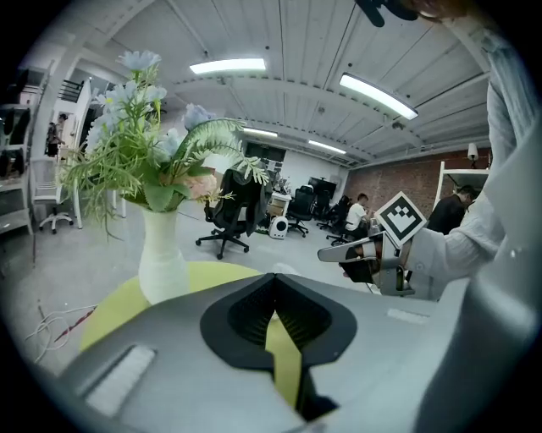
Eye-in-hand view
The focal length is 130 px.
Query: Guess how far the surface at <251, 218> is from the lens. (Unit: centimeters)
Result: 150.8 centimeters or so.
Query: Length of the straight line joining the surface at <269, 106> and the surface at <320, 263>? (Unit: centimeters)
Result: It's about 364.0 centimeters.
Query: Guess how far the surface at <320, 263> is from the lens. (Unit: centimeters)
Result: 181.4 centimeters or so.
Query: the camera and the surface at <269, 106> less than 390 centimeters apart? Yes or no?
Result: Yes
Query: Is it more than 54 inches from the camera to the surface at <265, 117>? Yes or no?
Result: Yes
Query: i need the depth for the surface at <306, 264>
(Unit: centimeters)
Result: It's roughly 170.7 centimeters from the lens.
